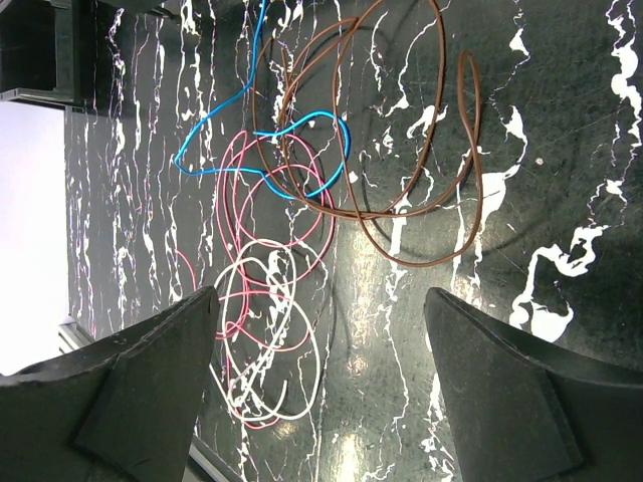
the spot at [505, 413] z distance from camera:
3 in.
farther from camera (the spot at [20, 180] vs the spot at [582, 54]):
The spot at [20, 180].
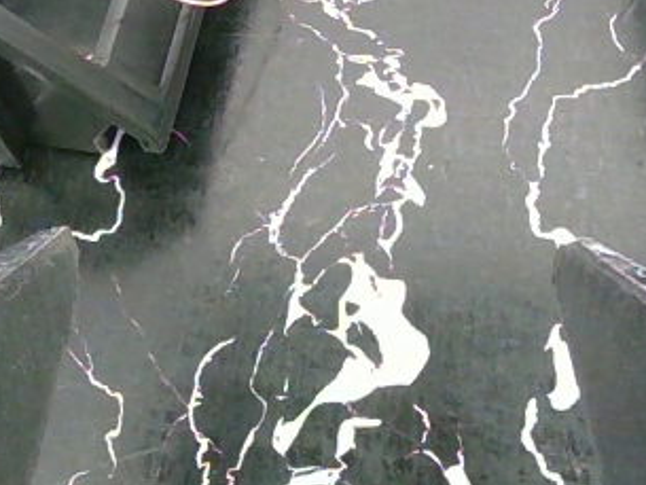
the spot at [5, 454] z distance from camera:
5 in.
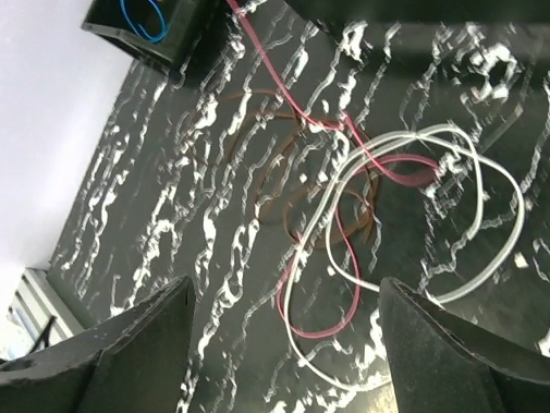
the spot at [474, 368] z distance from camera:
3 in.
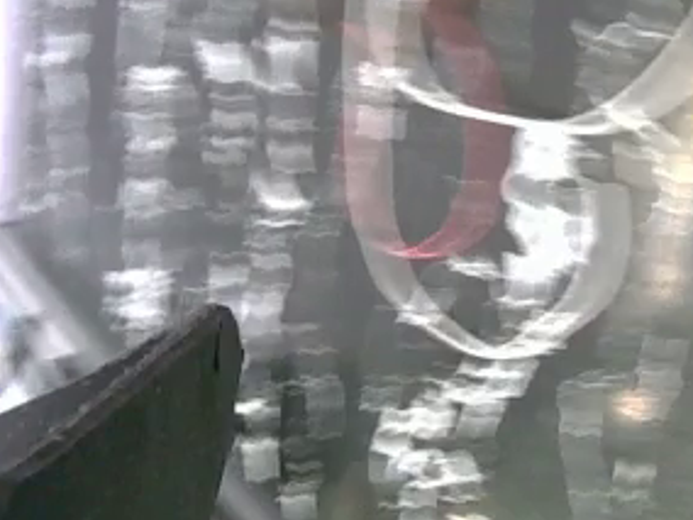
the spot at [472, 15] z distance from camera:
12 in.
